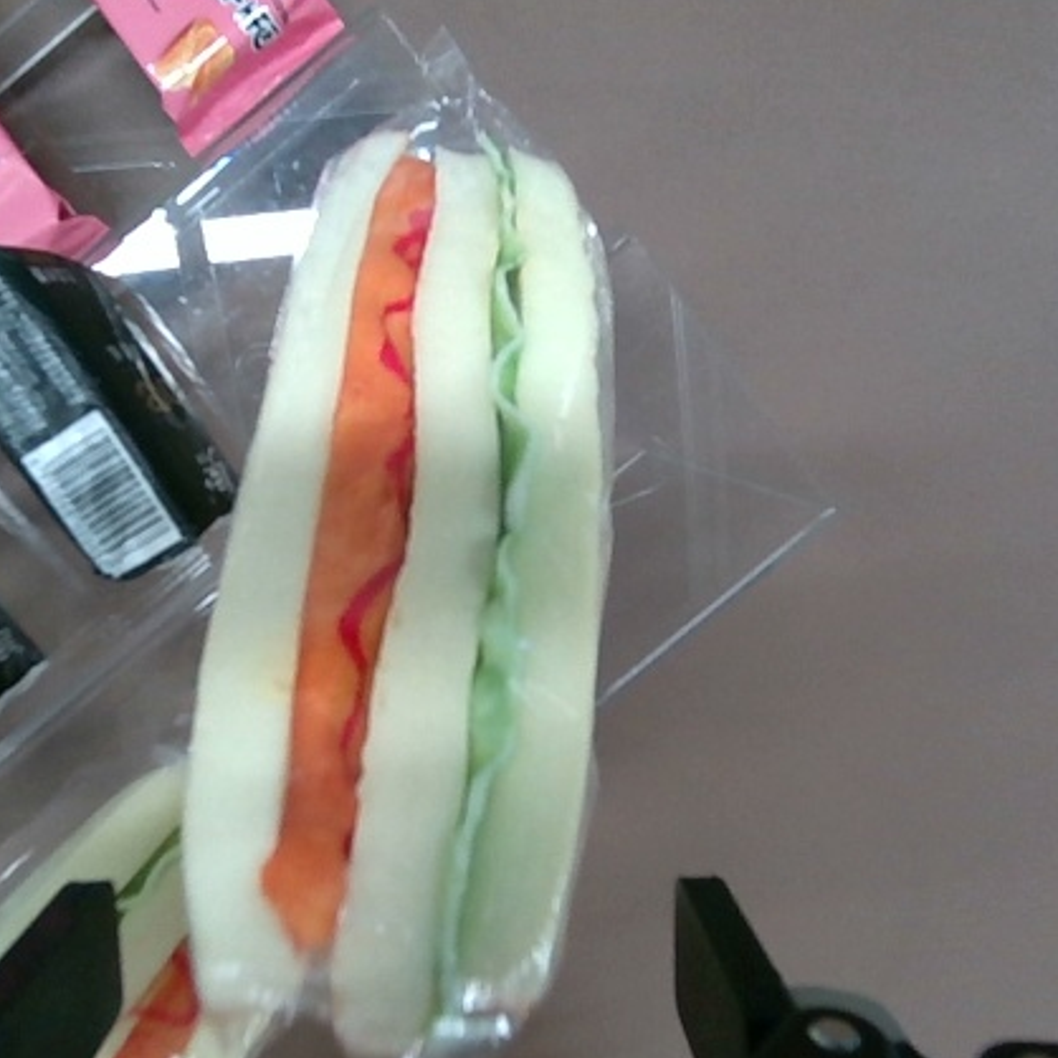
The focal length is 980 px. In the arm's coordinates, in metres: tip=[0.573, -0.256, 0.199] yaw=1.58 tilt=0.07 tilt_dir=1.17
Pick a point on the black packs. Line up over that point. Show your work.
Black packs: pixel (79, 413)
Where the gripper would land: (408, 615)
Gap right in the picture ≈ -0.065 m
Gap up in the picture ≈ 0.077 m
Picture right, in the arm's axes = (cos(yaw), sin(yaw)) = (cos(1.58), sin(1.58)) = (-0.009, 1.000)
Picture up, in the arm's axes = (-sin(yaw), cos(yaw)) = (-1.000, -0.009)
Move = gap right · picture right + gap up · picture up = -0.065 · (-0.009, 1.000) + 0.077 · (-1.000, -0.009) = (-0.076, -0.066) m
Target = tip + move = (0.573, -0.256) + (-0.076, -0.066) = (0.497, -0.322) m
Distance to move = √((-0.076)² + (-0.066)²) = 0.101 m
Lined up to begin with (within 0.02 m)? 0.101 ≥ 0.02, so no
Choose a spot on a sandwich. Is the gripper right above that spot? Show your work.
Sandwich: pixel (408, 583)
Where the gripper would land: (408, 615)
Gap right in the picture ≈ 0.002 m
Gap up in the picture ≈ 0.053 m
Picture right, in the arm's axes = (cos(yaw), sin(yaw)) = (cos(1.58), sin(1.58)) = (-0.009, 1.000)
Picture up, in the arm's axes = (-sin(yaw), cos(yaw)) = (-1.000, -0.009)
Move = gap right · picture right + gap up · picture up = 0.002 · (-0.009, 1.000) + 0.053 · (-1.000, -0.009) = (-0.053, 0.002) m
Target = tip + move = (0.573, -0.256) + (-0.053, 0.002) = (0.520, -0.254) m
Distance to move = √((-0.053)² + 0.002²) = 0.053 m
Lined up (within 0.02 m)? 0.053 ≥ 0.02, so no
